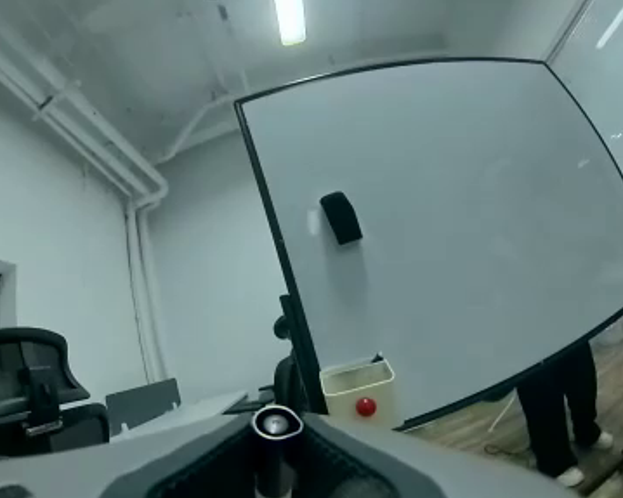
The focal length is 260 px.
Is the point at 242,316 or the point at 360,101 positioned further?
the point at 242,316

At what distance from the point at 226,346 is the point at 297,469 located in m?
2.363

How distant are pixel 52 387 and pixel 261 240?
216.1cm

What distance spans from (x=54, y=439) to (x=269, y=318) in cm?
195.9

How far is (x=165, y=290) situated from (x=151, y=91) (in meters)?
2.035

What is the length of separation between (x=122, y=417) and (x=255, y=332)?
1.281 metres

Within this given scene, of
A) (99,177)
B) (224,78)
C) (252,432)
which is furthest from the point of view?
(224,78)

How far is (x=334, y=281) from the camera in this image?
0.532 m

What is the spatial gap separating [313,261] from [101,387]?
1.805 metres

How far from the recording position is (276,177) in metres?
0.612

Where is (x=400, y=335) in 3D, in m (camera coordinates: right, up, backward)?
(0.178, -0.167, -0.494)

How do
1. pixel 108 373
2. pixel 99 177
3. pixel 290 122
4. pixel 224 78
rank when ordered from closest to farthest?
pixel 290 122, pixel 108 373, pixel 99 177, pixel 224 78

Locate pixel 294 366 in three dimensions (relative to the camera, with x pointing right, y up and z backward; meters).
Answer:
(-0.082, -0.614, -1.276)

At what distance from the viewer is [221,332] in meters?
2.216

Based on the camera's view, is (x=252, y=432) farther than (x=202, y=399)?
No

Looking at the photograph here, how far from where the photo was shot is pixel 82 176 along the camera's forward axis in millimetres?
1724

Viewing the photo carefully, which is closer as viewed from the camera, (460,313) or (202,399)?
(460,313)

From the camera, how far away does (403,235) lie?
0.558 m

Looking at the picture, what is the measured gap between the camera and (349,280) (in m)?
0.532

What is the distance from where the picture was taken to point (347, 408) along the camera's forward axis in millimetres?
365

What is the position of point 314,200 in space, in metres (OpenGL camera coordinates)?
(0.009, 0.109, -0.589)

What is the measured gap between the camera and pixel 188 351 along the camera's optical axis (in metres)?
2.162

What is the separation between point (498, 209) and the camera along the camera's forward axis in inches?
22.55
